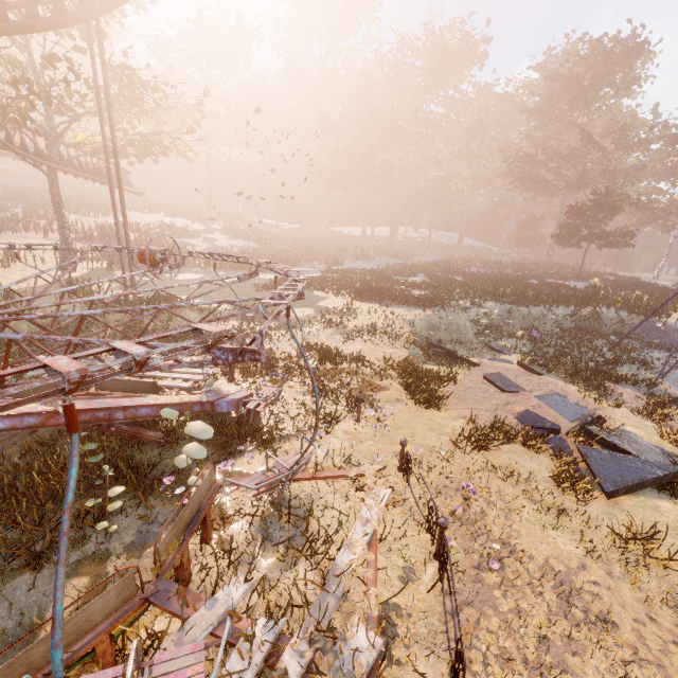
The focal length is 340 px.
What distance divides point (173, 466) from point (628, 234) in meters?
41.8

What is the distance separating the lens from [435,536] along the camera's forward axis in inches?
219

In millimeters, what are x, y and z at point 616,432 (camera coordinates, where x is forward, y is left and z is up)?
(9117, -7450, -2521)

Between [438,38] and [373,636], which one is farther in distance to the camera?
[438,38]

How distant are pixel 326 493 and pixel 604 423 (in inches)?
340

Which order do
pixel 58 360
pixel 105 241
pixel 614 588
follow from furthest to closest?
1. pixel 105 241
2. pixel 614 588
3. pixel 58 360

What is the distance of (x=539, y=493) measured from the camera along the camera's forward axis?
22.4 ft

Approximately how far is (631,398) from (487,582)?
10489 mm

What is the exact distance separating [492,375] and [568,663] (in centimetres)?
969

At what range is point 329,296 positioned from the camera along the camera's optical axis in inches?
857

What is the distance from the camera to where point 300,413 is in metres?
8.75

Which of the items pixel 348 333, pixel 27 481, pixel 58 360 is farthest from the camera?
pixel 348 333

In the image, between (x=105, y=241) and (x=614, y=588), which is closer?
(x=614, y=588)

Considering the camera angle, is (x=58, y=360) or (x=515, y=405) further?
(x=515, y=405)

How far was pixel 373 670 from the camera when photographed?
3277 millimetres

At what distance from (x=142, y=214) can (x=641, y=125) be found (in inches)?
2645

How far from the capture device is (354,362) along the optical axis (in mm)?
12703

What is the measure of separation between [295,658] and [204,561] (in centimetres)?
225

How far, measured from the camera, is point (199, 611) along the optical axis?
11.9ft

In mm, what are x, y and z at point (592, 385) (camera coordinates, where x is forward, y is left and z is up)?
(11969, -8958, -1627)

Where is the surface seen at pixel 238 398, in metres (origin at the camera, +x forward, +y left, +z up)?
(8.20, 2.42, -1.45)

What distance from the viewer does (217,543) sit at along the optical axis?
5.16 metres

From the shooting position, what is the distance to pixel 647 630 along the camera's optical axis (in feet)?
14.3
